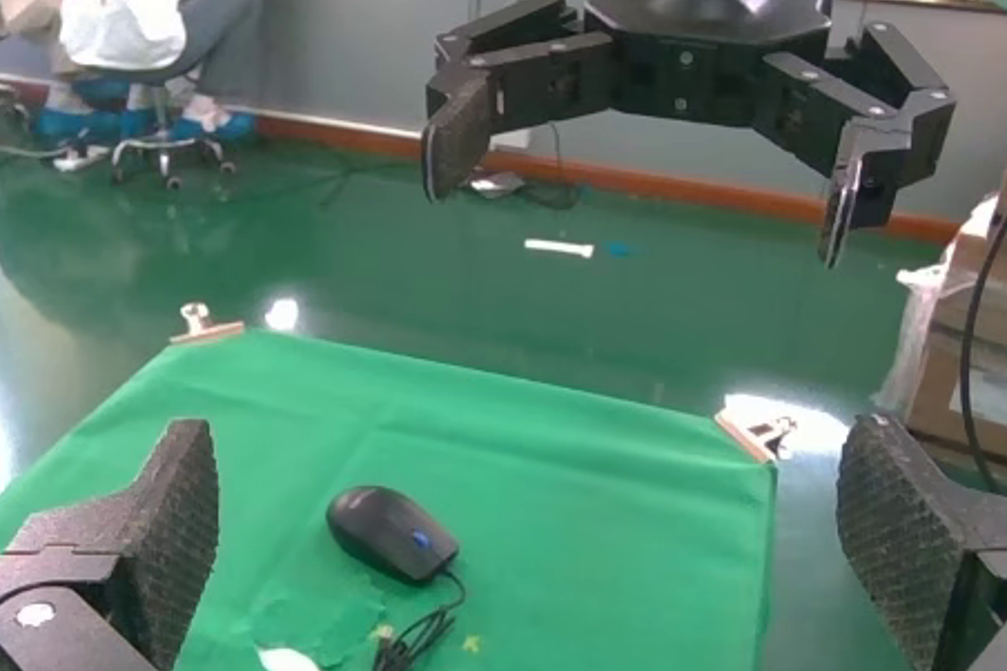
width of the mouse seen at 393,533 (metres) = 0.057
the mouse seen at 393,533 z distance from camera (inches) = 27.6
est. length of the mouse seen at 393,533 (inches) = 3.9
